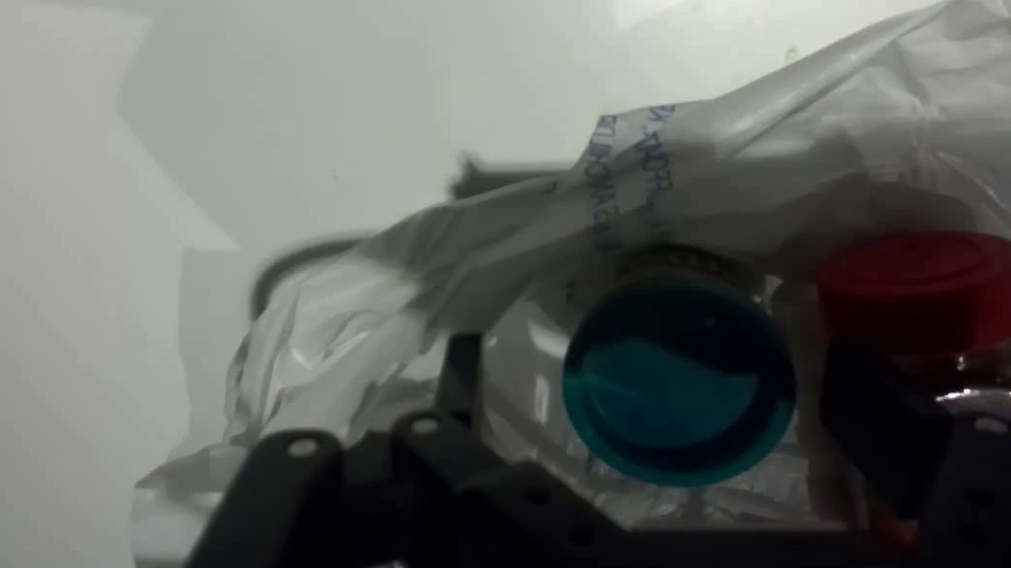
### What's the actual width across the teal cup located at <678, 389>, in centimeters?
5.1

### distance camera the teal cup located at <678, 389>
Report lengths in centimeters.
16.0

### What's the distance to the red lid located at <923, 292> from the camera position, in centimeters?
15.2

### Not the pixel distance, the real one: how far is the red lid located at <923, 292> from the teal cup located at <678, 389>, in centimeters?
5.6

